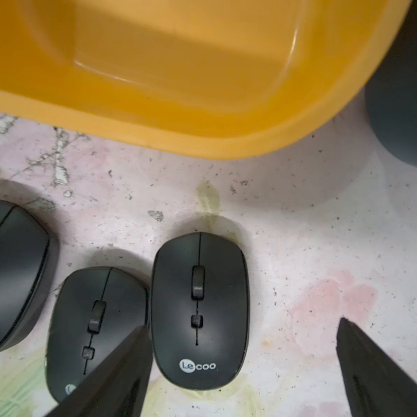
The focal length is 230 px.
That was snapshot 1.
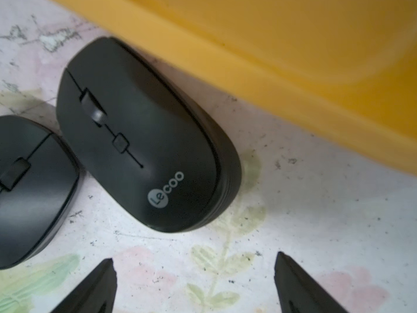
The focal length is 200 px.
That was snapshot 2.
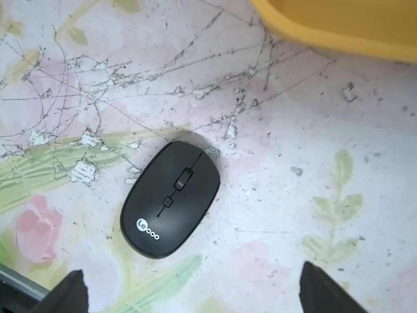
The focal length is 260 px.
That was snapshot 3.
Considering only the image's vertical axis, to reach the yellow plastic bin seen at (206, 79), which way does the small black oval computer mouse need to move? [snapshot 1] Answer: Up
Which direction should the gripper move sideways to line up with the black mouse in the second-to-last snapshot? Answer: Left
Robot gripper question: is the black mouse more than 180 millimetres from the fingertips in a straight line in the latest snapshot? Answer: No
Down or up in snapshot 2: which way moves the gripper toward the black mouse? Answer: Up
